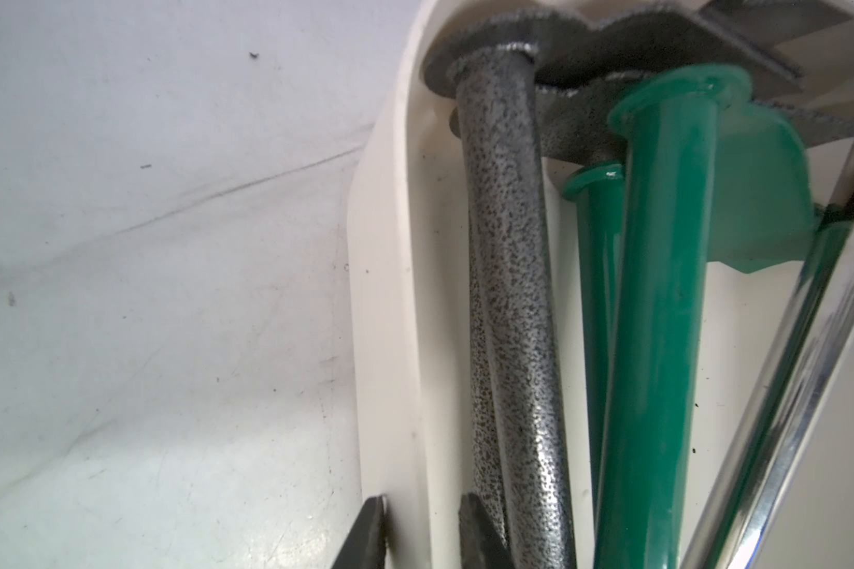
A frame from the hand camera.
Identify whether the speckled grey hoe @ (509, 322) is left or right of the gripper in the image. Tell me briefly.

Pretty sure it's right.

i need the depth for the speckled grey hoe @ (509, 322)
Tell me briefly.

Approximately 10.2 cm.

Estimate the vertical offset, in the gripper's frame, from the end-effector axis to the speckled grey hoe @ (509, 322). Tell me briefly.

3.9 cm up in the wrist view.

